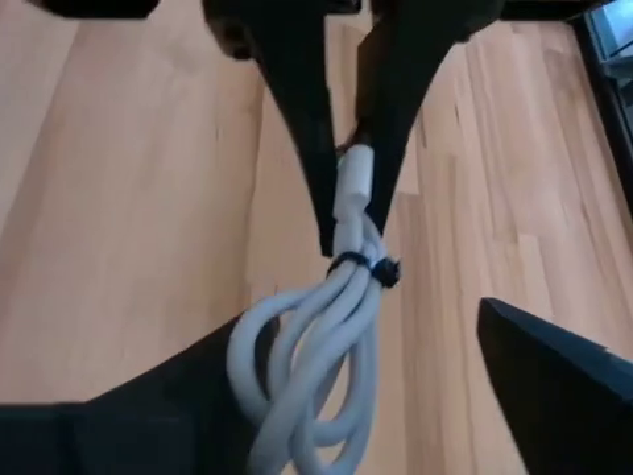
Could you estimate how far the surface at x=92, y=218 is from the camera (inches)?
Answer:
It's about 10.6in away.
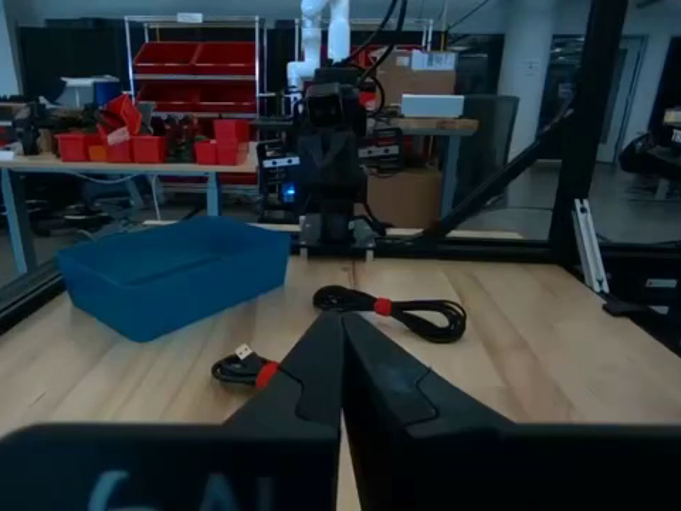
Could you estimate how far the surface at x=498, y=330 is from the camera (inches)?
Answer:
It's about 21.7in away.
